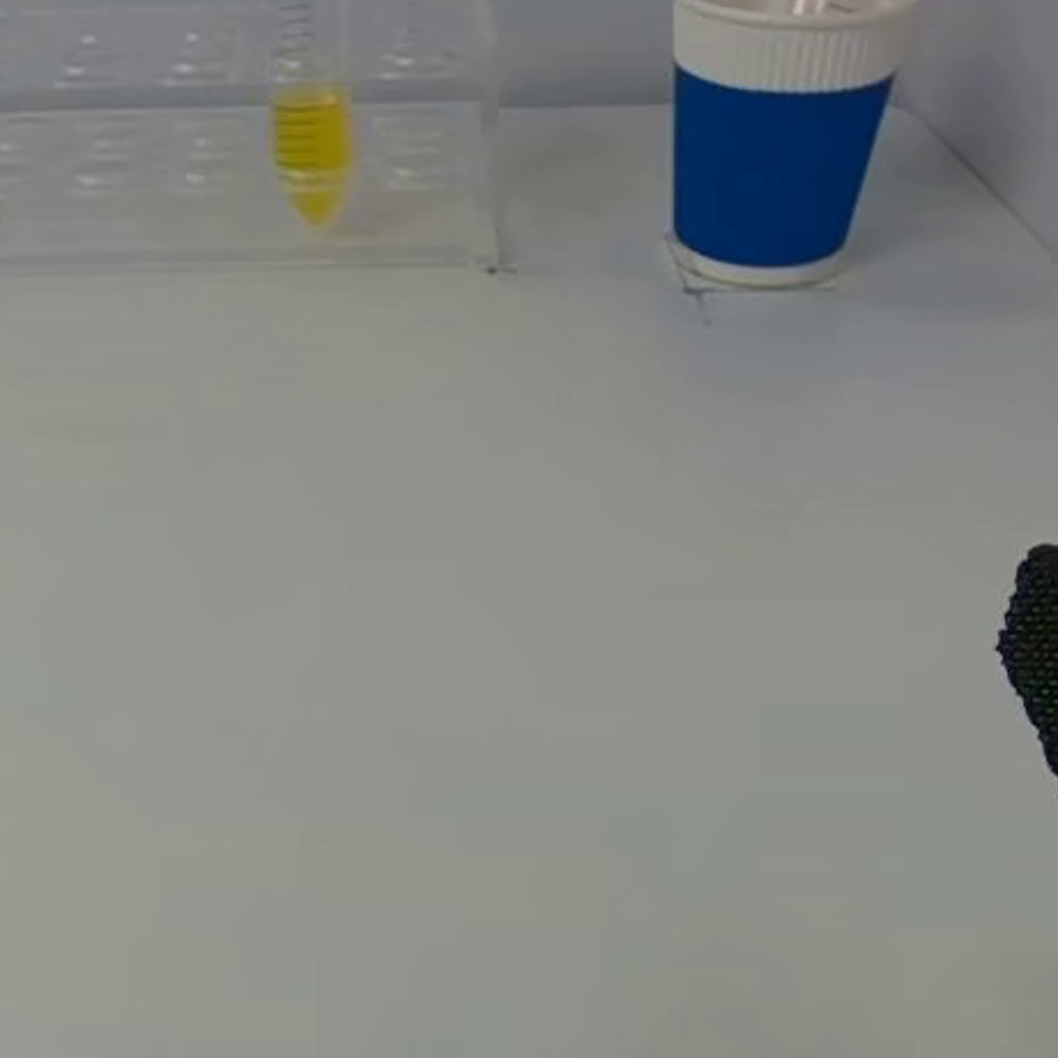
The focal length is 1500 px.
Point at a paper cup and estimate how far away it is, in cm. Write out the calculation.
Pixel: (780, 79)
Opposite edges: (796, 17), (796, 284)
Apparent size = 284 - 17 = 267 px
Physical size ≈ 8.5 cm
Distance = focal length * physical size / apparent size = 1500 * 8.5 / 267 = 47.8 cm
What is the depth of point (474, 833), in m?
0.300
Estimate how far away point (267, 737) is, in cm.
32.5
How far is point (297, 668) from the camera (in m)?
0.344
